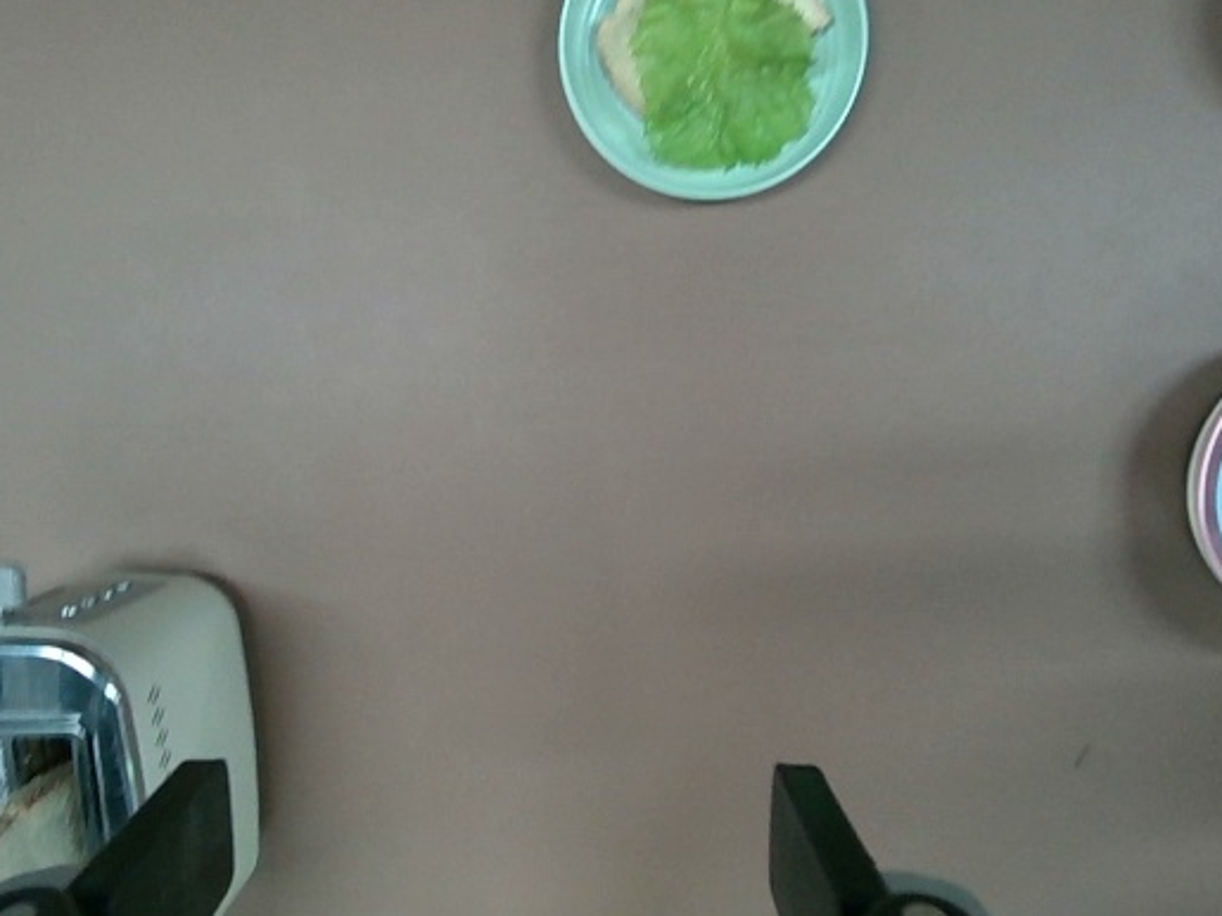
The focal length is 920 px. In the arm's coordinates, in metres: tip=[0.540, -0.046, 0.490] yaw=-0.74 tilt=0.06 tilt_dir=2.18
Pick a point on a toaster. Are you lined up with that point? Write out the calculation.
Toaster: at (32, 724)
Where the gripper would land: (582, 510)
Offset right in the image ≈ -0.302 m
Offset up in the image ≈ -0.097 m
Image right, in the arm's axes = (cos(yaw), sin(yaw)) = (cos(-0.74), sin(-0.74)) = (0.738, -0.674)
Image up, in the arm's axes = (-sin(yaw), cos(yaw)) = (0.674, 0.738)
Move = offset right × image right + offset up × image up = -0.302 × (0.738, -0.674) + (-0.097) × (0.674, 0.738) = (-0.288, 0.132) m
Target = tip + move = (0.540, -0.046) + (-0.288, 0.132) = (0.252, 0.086) m
Length of the move = √((-0.288)² + 0.132²) = 0.317 m
Lined up (within 0.02 m)? 0.317 ≥ 0.02, so no
